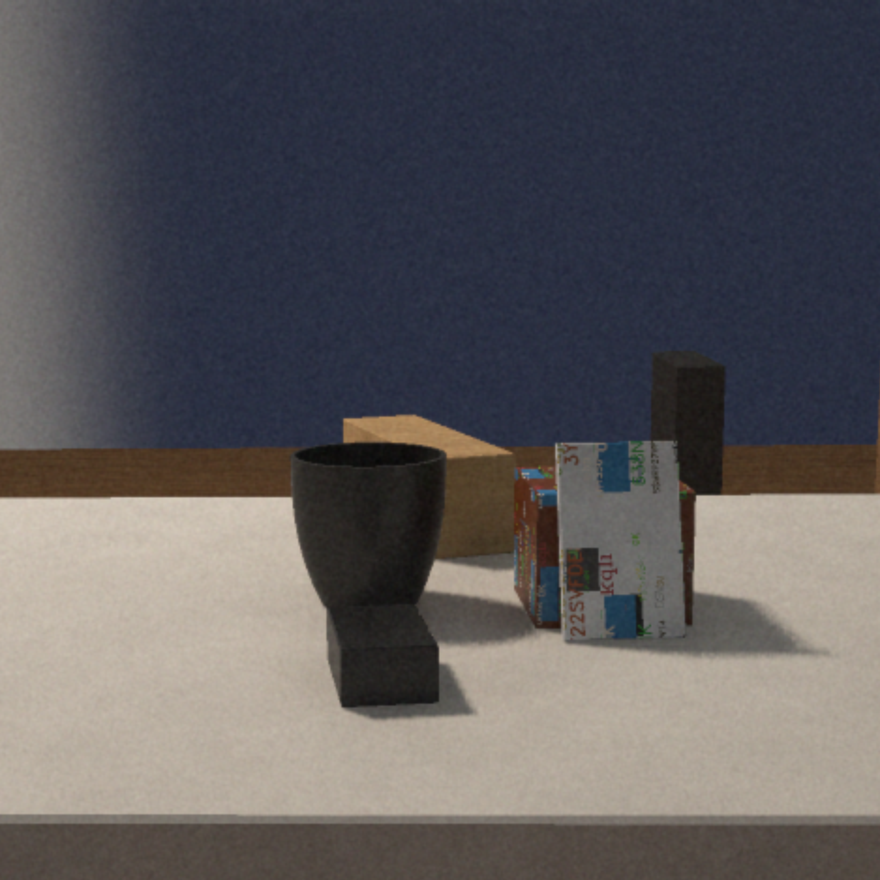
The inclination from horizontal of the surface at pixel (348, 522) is 85°.
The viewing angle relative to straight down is 81°.
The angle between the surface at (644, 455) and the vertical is 16°.
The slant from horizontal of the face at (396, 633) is 0°.
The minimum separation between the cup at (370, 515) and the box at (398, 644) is 5.6 cm.
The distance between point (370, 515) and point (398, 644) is 11.2 cm.
